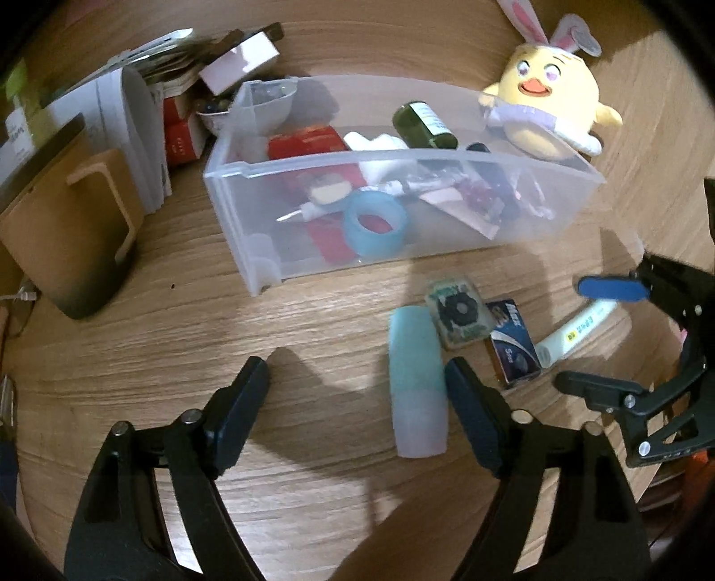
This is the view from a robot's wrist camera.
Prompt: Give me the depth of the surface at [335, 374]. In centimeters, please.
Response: 12.3cm

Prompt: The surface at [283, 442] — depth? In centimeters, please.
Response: 10.3cm

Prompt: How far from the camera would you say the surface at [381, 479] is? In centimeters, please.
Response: 9.6cm

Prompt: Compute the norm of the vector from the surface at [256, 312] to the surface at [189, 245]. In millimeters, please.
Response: 80mm

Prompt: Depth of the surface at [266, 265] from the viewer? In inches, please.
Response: 5.2in

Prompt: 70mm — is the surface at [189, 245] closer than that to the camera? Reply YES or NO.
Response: NO

